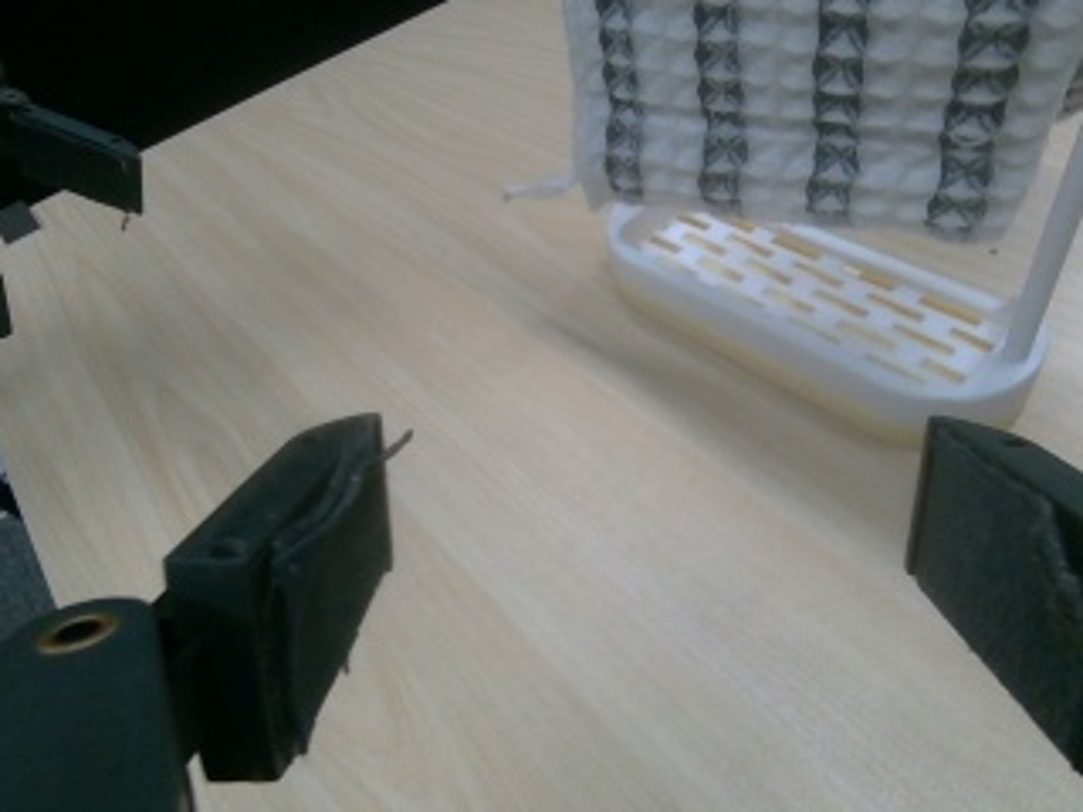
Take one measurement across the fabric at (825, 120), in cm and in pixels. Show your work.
Real size ≈ 13.4 cm
Edges: (577, 120), (1054, 120)
Size in pixels = 1054 − 577 = 477 px
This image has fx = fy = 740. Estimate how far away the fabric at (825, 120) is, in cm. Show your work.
Distance = focal length × real size / size in pixels = 740 × 13.4 / 477 = 20.8 cm
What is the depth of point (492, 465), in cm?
25.9
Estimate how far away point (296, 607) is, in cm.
6.9
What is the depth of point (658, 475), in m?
0.245
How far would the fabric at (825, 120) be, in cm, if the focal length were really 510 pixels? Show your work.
Distance = focal length × real size / size in pixels = 510 × 13.4 / 477 = 14.3 cm
